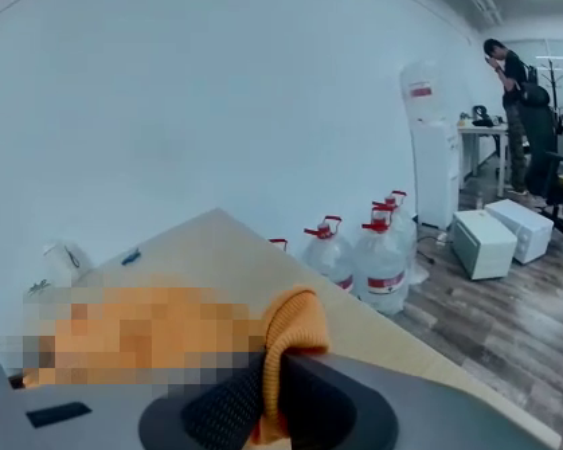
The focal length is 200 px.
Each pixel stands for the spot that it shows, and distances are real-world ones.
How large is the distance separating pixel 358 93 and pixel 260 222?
999 millimetres

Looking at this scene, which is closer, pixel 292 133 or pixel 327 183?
pixel 292 133

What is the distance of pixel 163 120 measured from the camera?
2.290ft

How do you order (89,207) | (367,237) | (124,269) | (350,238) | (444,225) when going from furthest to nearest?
(444,225)
(350,238)
(367,237)
(89,207)
(124,269)

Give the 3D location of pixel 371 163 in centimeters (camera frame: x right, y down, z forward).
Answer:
(59.1, -41.4, 127.8)

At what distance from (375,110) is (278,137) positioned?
0.770 m

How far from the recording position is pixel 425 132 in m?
1.331

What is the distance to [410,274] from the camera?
104.4 cm

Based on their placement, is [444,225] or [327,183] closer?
[327,183]

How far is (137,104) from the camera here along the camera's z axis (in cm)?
63.5

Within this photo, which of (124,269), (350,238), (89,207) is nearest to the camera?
(124,269)

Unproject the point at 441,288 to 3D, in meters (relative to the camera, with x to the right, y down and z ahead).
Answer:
(0.939, 0.345, 0.984)

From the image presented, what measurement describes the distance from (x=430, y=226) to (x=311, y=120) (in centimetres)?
136.8

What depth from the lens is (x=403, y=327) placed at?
0.861 meters

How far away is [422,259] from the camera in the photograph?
4.055 feet

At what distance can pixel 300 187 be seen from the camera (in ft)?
3.461

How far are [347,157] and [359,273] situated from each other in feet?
2.211

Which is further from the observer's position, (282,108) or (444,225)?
(444,225)

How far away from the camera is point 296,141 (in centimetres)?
99.5

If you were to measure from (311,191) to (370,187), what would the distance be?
0.491 meters

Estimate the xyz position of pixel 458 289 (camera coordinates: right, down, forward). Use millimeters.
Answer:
(1026, 342, 926)

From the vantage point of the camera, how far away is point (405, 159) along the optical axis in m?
1.447

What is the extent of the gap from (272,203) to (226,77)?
0.612 metres
